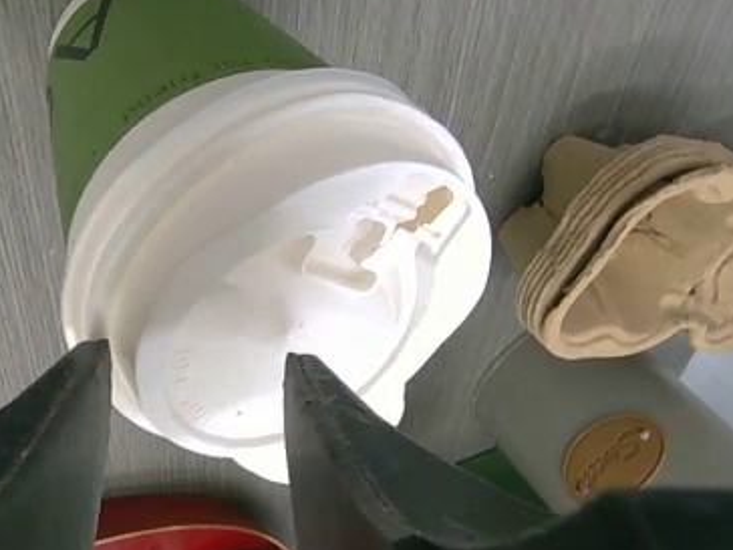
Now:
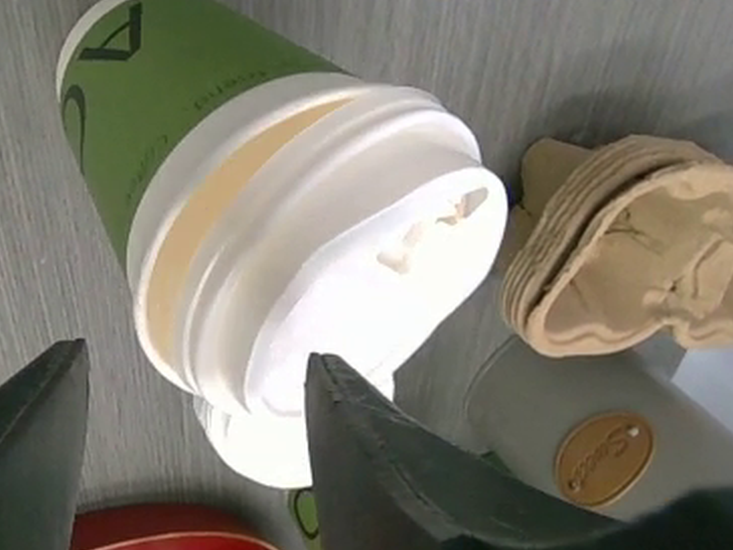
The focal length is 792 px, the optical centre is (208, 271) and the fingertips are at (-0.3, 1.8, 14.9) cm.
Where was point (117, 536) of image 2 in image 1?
[121, 528]
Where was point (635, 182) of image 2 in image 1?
[662, 184]
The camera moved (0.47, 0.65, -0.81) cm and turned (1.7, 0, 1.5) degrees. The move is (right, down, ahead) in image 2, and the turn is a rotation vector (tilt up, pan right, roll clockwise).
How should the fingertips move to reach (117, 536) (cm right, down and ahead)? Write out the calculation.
In image 1: (121, 528)
Lens distortion: small
Without the rotation = (121, 528) rotated by (-1.7, 0, -1.5) degrees = (127, 556)
Parallax in y = 556 - 536 = 20 px
Pixels from centre = 556 - 271 = 285 px
Depth = (focal length · move down - pixels from centre · move ahead) / parallax = (792 · 0.65 - 285 · (-0.81)) / 20 = (514.8 - (-230.85)) / 20 = 745.65 / 20 = 37.3 cm
Right of the camera = (x - centre x) · depth / focal length = (117 - 208) · 37.3 / 792 = -4.3 cm
Down from the camera = (y - centre y) · depth / focal length = (536 - 271) · 37.3 / 792 = 12.5 cm
Offset = (right, down, depth) - fingertips = (-4.3, 12.5, 37.3) - (-0.3, 1.8, 14.9) = (-4.0, 10.7, 22.4) cm
Between the fingers? no
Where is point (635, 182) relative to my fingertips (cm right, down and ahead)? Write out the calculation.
In image 1: (662, 184)
Lens distortion: small
Without the rotation = (662, 184) rotated by (-1.7, 0, -1.5) degrees = (659, 196)
Parallax in x = 659 - 635 = 24 px
Pixels from centre = 659 - 208 = 451 px
Depth = (focal length · move right - pixels from centre · move ahead) / parallax = (792 · 0.47 - 451 · (-0.81)) / 24 = (372.24 - (-365.31)) / 24 = 737.55 / 24 = 30.7 cm
Right of the camera ≈ 16.7 cm
Down from the camera ≈ -3.5 cm
Offset = (right, down, depth) - fingertips = (16.7, -3.5, 30.7) - (-0.3, 1.8, 14.9) = (17.0, -5.3, 15.8) cm
Between the fingers? no
